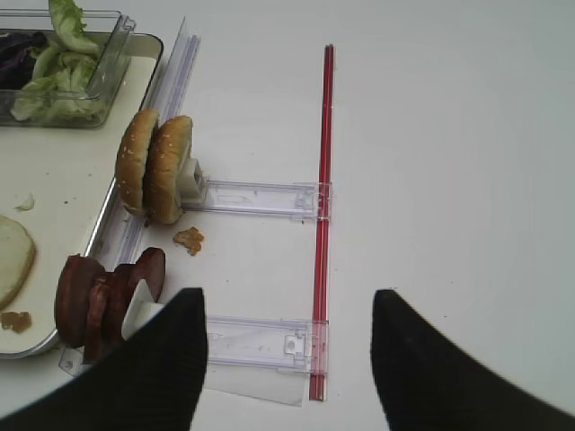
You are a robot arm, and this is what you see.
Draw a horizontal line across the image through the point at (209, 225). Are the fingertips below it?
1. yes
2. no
1
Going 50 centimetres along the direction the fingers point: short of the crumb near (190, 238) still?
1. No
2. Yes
1
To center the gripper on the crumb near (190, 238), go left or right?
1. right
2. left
2
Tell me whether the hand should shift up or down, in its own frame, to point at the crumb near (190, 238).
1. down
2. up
1
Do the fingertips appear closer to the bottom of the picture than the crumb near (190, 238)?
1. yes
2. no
1
